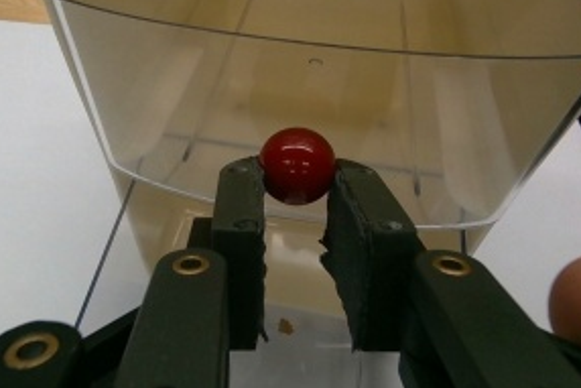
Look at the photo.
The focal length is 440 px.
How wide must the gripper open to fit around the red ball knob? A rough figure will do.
18 mm
